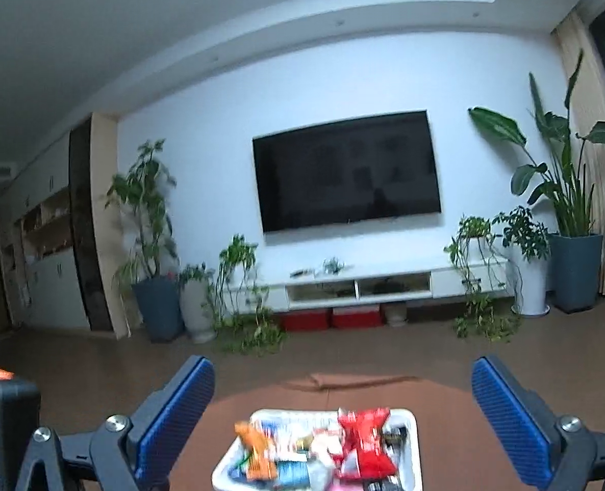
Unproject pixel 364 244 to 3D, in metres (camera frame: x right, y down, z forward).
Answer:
(0.425, -0.010, 2.108)

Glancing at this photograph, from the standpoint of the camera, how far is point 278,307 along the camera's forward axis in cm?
205.3

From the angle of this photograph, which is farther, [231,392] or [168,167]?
[168,167]

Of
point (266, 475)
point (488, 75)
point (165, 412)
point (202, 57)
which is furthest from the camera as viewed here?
point (202, 57)

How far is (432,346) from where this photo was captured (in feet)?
5.066

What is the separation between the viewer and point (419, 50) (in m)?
1.886

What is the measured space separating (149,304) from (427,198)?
217.0 centimetres

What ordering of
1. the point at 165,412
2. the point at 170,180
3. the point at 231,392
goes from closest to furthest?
the point at 165,412 < the point at 231,392 < the point at 170,180

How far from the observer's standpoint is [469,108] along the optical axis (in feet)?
6.012

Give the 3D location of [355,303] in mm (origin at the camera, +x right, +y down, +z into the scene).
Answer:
(334, 372, 1950)

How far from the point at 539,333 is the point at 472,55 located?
2.016m

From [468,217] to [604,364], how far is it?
4.288 ft

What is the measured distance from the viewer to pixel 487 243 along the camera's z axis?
5.596 ft

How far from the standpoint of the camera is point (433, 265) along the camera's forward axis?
1791 mm

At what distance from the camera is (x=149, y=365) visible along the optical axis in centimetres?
184.1

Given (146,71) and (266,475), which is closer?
(266,475)

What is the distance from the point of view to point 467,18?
1645 mm

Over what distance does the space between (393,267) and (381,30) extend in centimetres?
180.8

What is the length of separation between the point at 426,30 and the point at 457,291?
196.1 centimetres

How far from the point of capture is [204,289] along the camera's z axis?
7.046 feet

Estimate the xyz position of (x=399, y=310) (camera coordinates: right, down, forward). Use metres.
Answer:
(0.631, 0.424, 1.941)

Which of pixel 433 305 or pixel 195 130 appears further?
pixel 195 130

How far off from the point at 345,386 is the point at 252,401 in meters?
0.187
